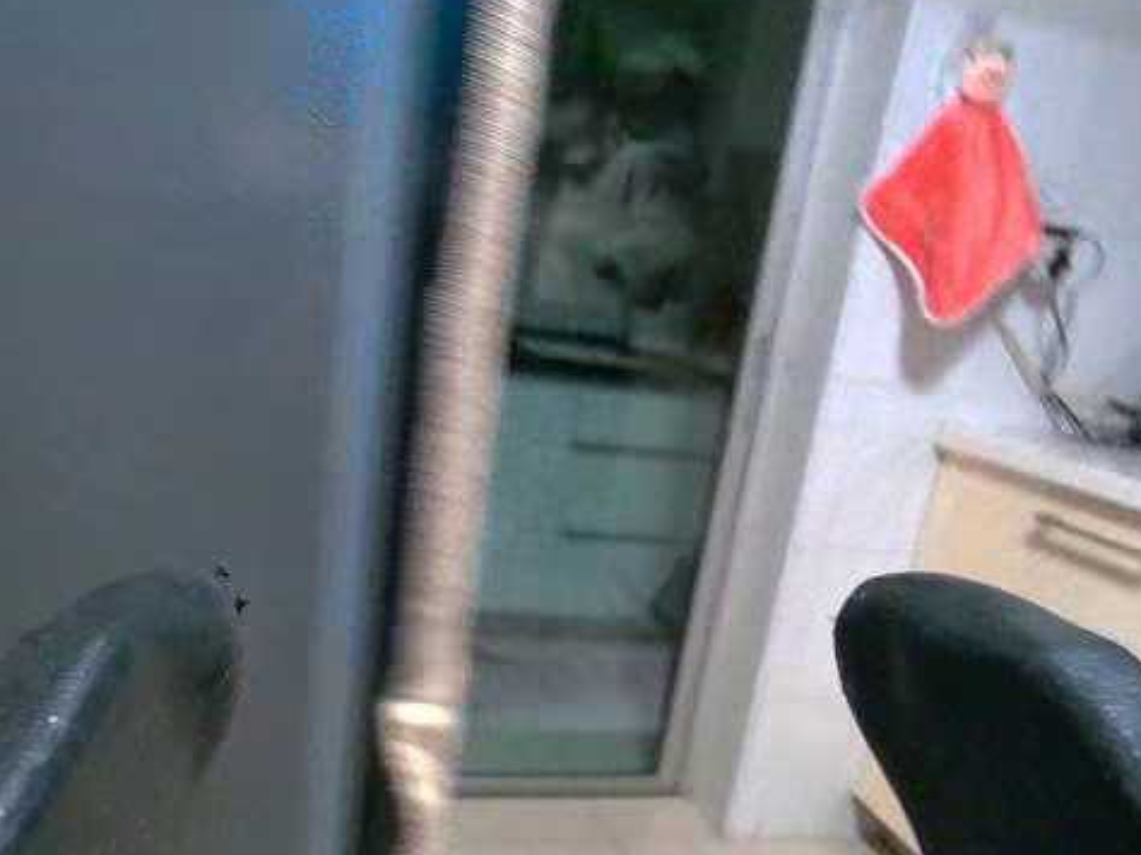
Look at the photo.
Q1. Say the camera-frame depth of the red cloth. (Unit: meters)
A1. 1.21 m

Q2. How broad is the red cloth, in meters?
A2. 0.19 m

